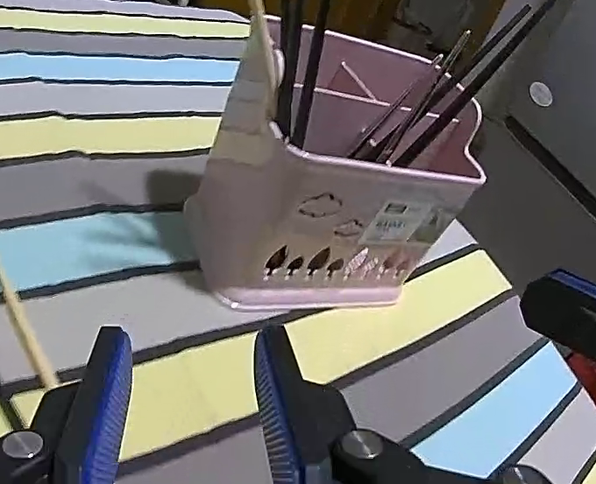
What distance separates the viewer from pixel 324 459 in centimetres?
7.9

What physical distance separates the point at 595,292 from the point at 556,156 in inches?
41.30

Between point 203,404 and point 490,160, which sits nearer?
point 203,404

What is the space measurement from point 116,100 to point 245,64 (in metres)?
0.174

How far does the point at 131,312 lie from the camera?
0.901 ft

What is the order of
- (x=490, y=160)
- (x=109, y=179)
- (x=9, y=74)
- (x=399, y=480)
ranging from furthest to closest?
(x=490, y=160)
(x=9, y=74)
(x=109, y=179)
(x=399, y=480)

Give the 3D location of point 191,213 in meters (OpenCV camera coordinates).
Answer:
(-0.070, -0.018, 0.349)

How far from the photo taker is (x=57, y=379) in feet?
0.750

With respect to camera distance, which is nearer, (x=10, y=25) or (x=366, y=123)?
(x=366, y=123)

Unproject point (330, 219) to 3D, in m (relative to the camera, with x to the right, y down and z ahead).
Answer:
(0.018, -0.012, 0.288)

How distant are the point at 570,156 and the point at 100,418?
1172 mm

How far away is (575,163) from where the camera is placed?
1.045 meters

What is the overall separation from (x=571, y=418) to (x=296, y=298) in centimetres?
24.6

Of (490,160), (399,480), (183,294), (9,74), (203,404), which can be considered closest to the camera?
(399,480)

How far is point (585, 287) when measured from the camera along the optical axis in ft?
0.533

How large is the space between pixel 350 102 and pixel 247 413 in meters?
0.175

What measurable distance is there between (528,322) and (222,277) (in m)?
0.184

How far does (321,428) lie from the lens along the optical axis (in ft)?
0.286

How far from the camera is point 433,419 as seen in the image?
1.025 feet

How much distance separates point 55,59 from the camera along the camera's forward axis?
420 mm

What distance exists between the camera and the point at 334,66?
32.7cm

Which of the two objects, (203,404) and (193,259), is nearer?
(203,404)

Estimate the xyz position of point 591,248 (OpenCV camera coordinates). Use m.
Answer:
(0.639, 0.024, 1.042)
